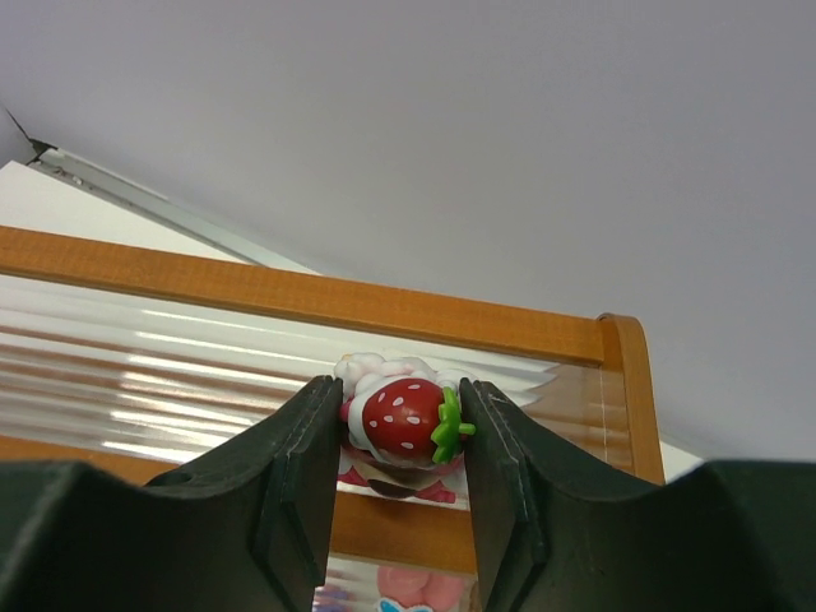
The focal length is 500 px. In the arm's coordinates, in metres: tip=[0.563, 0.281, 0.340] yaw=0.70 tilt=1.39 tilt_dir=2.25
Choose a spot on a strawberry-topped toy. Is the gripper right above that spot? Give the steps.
Strawberry-topped toy: at (402, 418)
Spot straight below the gripper: (395, 367)
Offset right in the image ~ 0.000 m
Offset up in the image ~ -0.022 m
Image right, in the arm's axes = (cos(yaw), sin(yaw)) = (cos(0.70), sin(0.70)) = (0.765, 0.644)
Image up, in the arm's axes = (-sin(yaw), cos(yaw)) = (-0.644, 0.765)
Move = offset right * image right + offset up * image up = 0.000 * (0.765, 0.644) + (-0.022) * (-0.644, 0.765) = (0.014, -0.017) m
Target = tip + move = (0.563, 0.281) + (0.014, -0.017) = (0.577, 0.264) m
Length of the move = sqrt(0.014**2 + (-0.017)**2) = 0.022 m
Lined up (within 0.02 m)? 0.022 >= 0.02, so no
